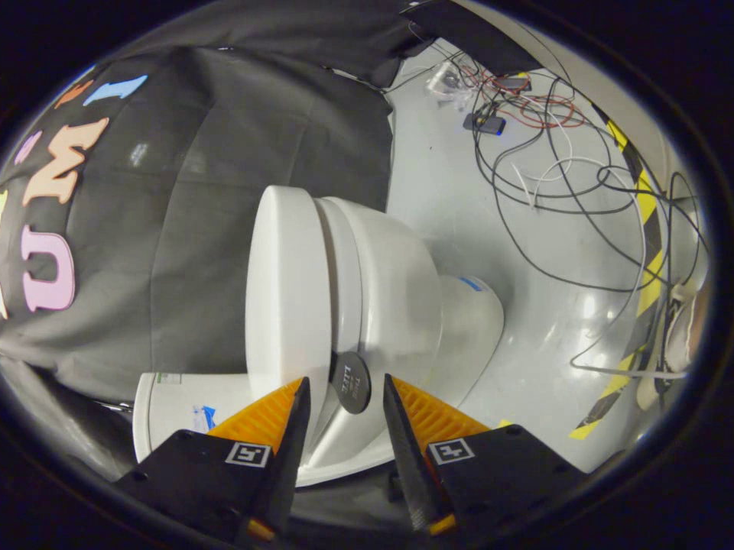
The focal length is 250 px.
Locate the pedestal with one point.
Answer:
[470, 329]

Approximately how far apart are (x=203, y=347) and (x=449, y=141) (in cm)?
95.8

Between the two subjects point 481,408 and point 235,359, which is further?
point 235,359

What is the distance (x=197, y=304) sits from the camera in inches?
22.33

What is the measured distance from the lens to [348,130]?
78.6 cm

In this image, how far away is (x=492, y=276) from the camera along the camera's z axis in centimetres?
45.9

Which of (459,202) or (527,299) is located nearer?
(527,299)

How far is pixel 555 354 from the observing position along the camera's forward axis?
0.31 meters

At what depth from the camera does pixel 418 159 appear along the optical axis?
27.38 inches

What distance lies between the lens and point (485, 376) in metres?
0.42

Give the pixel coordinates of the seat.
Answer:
(344, 267)

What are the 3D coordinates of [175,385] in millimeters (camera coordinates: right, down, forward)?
(-399, 263, 359)

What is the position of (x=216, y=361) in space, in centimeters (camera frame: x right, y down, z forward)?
(-44.0, 29.1, 59.9)

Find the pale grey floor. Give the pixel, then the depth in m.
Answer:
(451,191), 0.573 m

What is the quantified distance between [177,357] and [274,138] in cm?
82.0

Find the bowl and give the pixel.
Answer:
[398, 298]

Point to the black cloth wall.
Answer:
[199,191]

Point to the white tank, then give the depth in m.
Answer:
(176,406), 0.308 m

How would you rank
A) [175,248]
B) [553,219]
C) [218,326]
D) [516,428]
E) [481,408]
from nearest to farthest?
[516,428] → [553,219] → [481,408] → [175,248] → [218,326]

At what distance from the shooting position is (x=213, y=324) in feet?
1.96

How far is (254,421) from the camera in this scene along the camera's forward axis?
8.3cm

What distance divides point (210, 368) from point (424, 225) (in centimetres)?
77.6

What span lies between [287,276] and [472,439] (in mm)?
154
